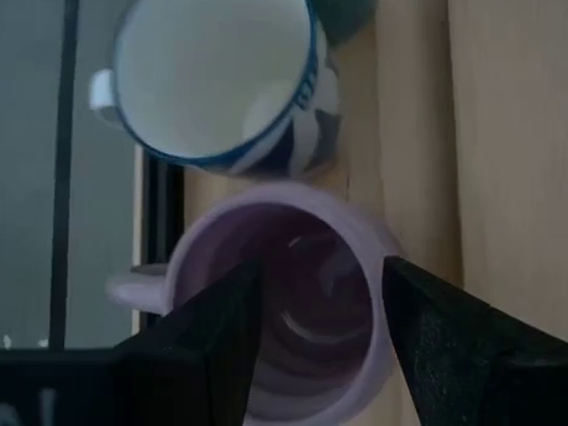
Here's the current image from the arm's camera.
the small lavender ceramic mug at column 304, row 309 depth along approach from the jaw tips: 5 cm.
